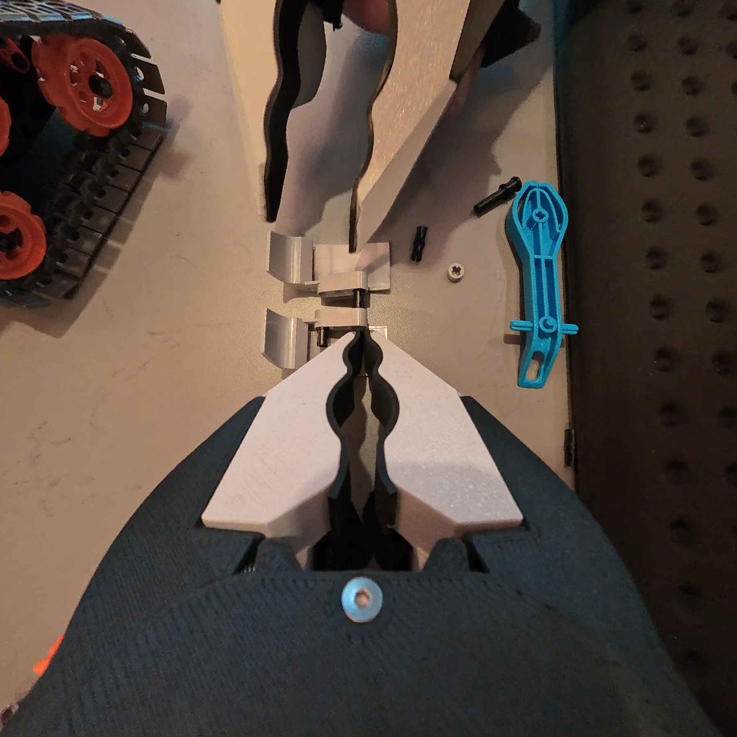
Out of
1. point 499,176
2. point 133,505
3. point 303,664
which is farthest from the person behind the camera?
point 499,176

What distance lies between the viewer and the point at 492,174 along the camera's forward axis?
0.168 metres

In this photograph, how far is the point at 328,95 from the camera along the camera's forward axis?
0.572 ft

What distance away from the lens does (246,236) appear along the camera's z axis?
0.162 m

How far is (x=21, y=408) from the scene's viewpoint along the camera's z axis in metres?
0.148

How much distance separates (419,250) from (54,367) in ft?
0.581

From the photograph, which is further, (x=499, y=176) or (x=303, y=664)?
(x=499, y=176)

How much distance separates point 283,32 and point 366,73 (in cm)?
9.0

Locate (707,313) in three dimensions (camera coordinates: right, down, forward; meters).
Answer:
(0.140, -0.023, 0.138)

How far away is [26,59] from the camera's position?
13.6 centimetres

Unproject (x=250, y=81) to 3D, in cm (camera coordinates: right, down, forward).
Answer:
(-3.9, -9.6, 11.1)

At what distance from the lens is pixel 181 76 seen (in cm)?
17.5

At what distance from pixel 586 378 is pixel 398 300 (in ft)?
0.291

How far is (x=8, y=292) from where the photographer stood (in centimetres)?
14.0

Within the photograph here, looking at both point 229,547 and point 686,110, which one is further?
point 686,110

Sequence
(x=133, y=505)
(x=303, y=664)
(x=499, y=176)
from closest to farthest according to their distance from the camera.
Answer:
(x=303, y=664)
(x=133, y=505)
(x=499, y=176)

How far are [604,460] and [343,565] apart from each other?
11.5cm

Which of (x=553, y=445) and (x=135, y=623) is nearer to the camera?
(x=135, y=623)

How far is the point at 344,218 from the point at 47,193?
14.0 centimetres

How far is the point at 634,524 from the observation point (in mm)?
127

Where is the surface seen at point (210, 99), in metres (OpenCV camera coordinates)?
(-0.082, -0.141, 0.173)

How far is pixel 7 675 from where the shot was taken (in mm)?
132

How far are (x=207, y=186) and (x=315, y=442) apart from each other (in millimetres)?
155
